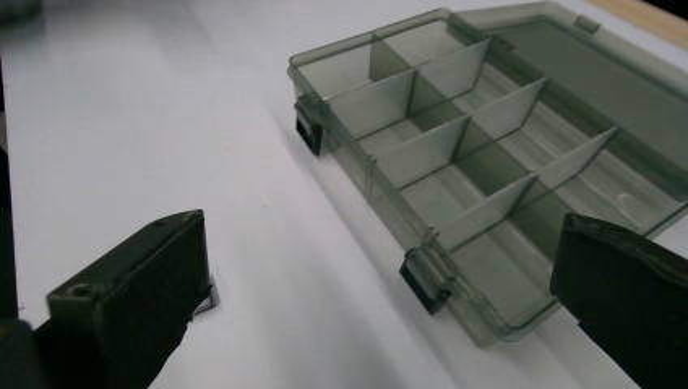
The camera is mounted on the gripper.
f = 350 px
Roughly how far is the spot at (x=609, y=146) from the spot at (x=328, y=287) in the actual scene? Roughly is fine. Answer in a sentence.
The spot at (x=609, y=146) and the spot at (x=328, y=287) sit about 0.18 metres from each other.

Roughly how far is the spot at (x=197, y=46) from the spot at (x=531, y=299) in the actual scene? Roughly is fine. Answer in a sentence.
The spot at (x=197, y=46) and the spot at (x=531, y=299) sit about 0.32 metres from each other.

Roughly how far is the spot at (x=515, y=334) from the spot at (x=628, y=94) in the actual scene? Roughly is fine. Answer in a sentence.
The spot at (x=515, y=334) and the spot at (x=628, y=94) sit about 0.23 metres from each other.

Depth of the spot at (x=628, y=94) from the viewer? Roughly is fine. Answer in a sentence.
The estimated depth of the spot at (x=628, y=94) from the camera is 0.26 metres.

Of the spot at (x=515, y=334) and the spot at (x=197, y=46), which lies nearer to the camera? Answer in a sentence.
Between the spot at (x=515, y=334) and the spot at (x=197, y=46), the one more in the foreground is the spot at (x=515, y=334).

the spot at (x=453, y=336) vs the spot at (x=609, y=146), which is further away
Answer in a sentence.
Checking the spot at (x=453, y=336) against the spot at (x=609, y=146), the farther from the camera turns out to be the spot at (x=609, y=146).

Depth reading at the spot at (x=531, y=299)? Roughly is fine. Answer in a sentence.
The camera sees the spot at (x=531, y=299) at a depth of 0.18 metres.

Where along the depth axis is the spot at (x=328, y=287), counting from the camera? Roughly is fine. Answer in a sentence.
Measured from the camera, the spot at (x=328, y=287) is 0.18 metres away.

